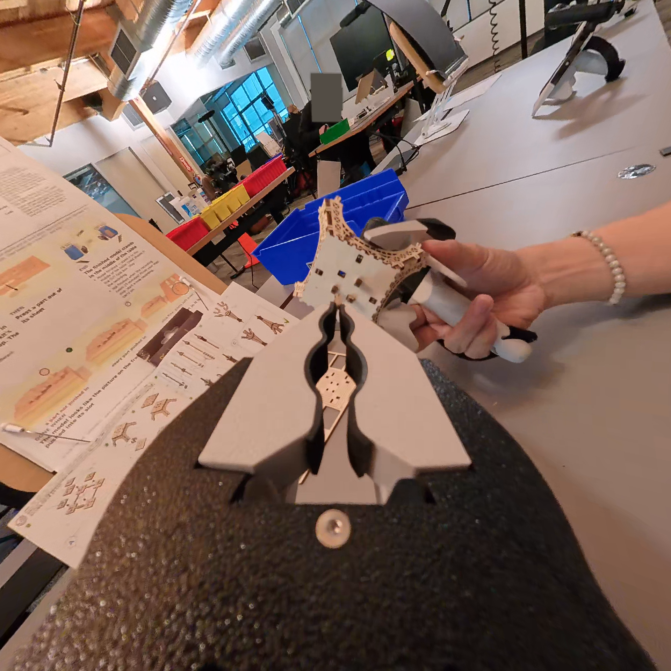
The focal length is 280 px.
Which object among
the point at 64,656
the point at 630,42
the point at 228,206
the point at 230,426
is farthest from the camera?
the point at 228,206

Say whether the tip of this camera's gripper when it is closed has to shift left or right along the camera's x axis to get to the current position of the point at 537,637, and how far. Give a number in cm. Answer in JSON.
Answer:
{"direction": "right", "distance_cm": 2.8}

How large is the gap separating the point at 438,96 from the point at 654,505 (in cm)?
117.1

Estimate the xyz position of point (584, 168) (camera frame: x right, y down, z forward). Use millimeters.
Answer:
(390, -261, 440)

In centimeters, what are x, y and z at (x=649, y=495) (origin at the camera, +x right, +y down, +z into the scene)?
(19.1, 9.7, 17.1)

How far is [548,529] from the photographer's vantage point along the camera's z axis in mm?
53

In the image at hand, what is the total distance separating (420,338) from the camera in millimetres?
249

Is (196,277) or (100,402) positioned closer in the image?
(100,402)

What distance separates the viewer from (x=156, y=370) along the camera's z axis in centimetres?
36.6

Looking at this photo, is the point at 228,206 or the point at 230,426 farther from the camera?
the point at 228,206

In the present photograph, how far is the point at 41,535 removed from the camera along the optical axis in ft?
0.894

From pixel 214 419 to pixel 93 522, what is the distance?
0.343 meters

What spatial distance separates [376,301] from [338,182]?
12.056ft

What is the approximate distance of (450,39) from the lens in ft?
3.093

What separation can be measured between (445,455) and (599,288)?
26.7cm

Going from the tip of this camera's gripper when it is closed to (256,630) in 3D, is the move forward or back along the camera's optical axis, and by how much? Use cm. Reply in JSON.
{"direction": "back", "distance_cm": 11.3}

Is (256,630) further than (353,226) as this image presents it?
No

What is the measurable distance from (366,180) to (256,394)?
64.7 centimetres

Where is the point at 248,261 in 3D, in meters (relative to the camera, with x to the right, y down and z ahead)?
(-1.161, -0.988, 3.762)

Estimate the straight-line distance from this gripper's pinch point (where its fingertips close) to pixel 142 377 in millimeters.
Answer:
340

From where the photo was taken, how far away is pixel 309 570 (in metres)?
0.045

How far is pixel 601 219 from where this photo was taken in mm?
346

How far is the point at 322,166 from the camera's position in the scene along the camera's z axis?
10.463 ft

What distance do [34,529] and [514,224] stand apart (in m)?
0.682

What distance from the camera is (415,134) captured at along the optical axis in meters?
1.184

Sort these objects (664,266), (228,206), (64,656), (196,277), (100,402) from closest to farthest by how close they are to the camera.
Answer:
(64,656) → (664,266) → (100,402) → (196,277) → (228,206)

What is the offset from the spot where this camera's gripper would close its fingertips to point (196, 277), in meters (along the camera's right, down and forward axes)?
(-0.225, -0.079, 0.303)
